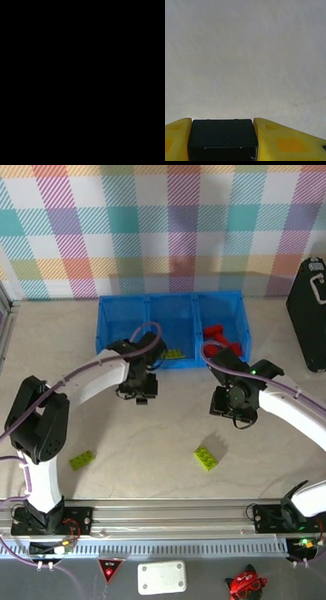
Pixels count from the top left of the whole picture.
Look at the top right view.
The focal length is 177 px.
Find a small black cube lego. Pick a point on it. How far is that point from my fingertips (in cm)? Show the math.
Where the fingertips would meet: pixel (222, 128), depth ≈ 9.3 cm
Small black cube lego: pixel (222, 139), depth ≈ 8.0 cm
Ahead = object depth − fingertip depth = 8.0 − 9.3 = -1.3 cm
Right of the fingertips ≈ 0.0 cm
Down from the fingertips ≈ 0.0 cm
Total distance = √(ahead² + right² + down²) = √((-1.3)² + 0.0² + 0.0²) = 1.3 cm
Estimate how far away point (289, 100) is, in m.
0.158
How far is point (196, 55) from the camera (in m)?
0.144
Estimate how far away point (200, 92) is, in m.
0.153
